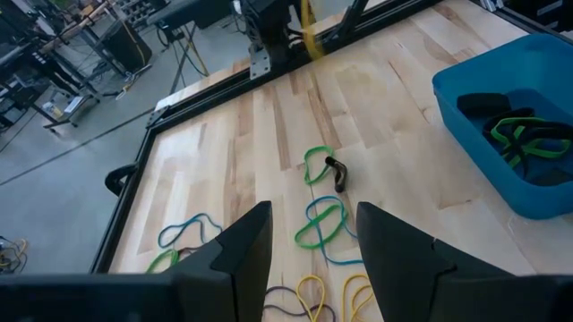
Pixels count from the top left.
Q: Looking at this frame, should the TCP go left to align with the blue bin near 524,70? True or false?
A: false
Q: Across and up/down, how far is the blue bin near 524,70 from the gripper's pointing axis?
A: It's 27.3 centimeters right and 4.4 centimeters up.
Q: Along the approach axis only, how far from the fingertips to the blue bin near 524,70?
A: Around 26.8 centimeters to go.
